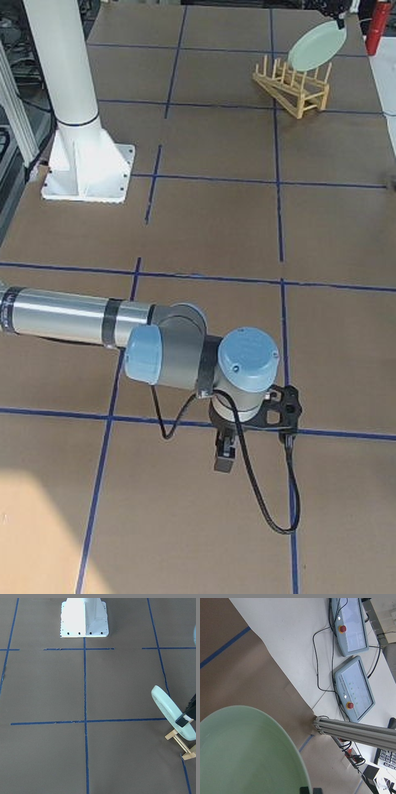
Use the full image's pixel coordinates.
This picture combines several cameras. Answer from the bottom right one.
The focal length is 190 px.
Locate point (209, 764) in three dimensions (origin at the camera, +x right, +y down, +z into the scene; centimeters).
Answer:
(-10.3, 8.0, 22.0)

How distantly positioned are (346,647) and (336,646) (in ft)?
0.144

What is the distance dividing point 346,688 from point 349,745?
27.5 cm

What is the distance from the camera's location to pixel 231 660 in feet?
1.624

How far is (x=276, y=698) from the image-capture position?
58.3cm

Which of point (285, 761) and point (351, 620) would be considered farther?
point (351, 620)

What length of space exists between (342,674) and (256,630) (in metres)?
0.444

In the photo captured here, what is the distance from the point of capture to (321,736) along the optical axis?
2.320 ft

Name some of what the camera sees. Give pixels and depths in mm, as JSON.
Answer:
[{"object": "plate", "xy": [240, 753], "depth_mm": 218}]

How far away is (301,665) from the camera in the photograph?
780 mm

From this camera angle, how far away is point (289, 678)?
2.449 ft

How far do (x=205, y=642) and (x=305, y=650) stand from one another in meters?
0.421

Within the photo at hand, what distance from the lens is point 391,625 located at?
2330 millimetres

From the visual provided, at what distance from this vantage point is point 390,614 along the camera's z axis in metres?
2.253

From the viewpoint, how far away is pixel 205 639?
0.456m

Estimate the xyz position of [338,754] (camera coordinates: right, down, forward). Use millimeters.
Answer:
(165, 237, 771)

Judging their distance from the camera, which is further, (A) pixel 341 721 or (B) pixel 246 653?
(A) pixel 341 721

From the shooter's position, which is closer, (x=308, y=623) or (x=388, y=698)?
(x=308, y=623)
